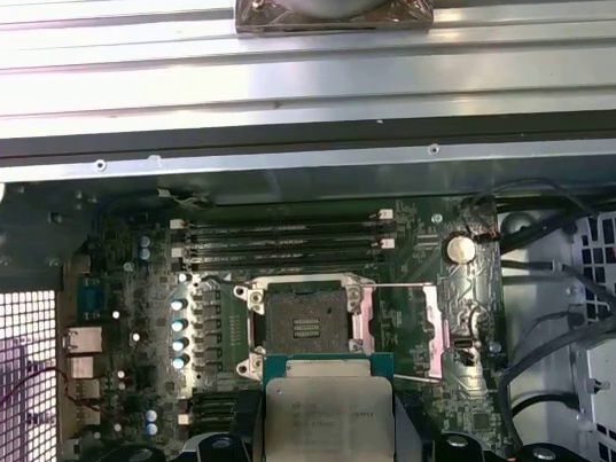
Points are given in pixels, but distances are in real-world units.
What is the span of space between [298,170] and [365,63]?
0.215 meters

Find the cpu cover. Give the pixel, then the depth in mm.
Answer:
[433, 327], 328 mm

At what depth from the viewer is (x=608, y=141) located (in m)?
0.187

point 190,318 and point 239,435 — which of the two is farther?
point 190,318

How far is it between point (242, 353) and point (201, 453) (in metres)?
0.227

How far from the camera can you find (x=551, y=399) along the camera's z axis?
0.326 metres

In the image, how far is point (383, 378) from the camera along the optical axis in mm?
157

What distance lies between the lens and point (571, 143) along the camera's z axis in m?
0.187

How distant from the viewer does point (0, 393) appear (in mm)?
237

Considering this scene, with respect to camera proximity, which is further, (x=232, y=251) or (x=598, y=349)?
(x=232, y=251)

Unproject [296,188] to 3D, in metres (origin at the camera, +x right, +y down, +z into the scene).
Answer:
(-0.007, -0.027, 0.291)

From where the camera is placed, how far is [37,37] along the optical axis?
0.371m

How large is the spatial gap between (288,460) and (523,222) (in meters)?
0.274

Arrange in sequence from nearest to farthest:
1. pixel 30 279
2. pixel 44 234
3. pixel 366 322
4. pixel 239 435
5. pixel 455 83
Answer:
pixel 239 435
pixel 44 234
pixel 30 279
pixel 366 322
pixel 455 83

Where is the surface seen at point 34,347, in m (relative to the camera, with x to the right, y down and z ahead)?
(-0.165, 0.071, 0.270)

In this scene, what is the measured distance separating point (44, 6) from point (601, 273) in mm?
479

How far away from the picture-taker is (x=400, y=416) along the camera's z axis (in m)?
0.144

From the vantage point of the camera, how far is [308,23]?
1.187 feet
